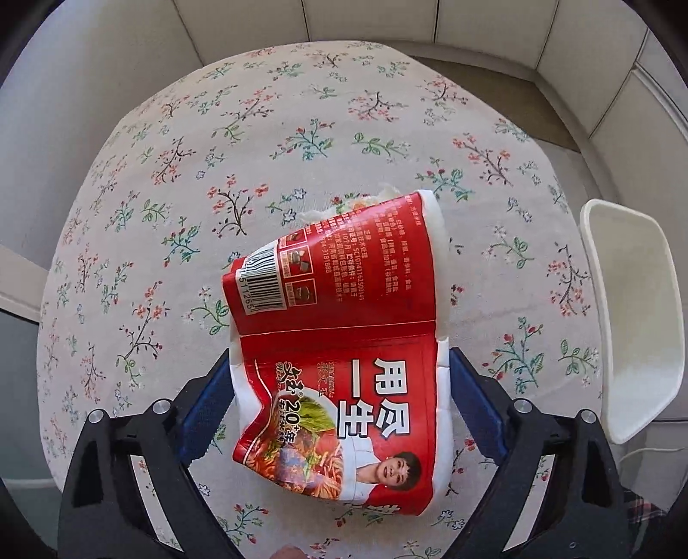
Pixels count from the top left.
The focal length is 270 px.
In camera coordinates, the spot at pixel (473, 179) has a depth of 16.9 centimeters.
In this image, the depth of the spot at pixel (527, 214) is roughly 15.7 centimeters.
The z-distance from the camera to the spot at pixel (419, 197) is 10.3 centimeters.
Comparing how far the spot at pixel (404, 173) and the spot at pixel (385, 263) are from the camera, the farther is the spot at pixel (404, 173).
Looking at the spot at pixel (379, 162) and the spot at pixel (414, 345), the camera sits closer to the spot at pixel (414, 345).
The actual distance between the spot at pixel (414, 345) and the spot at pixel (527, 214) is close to 14.0 centimeters.
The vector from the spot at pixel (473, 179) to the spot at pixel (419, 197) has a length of 10.2 centimeters.
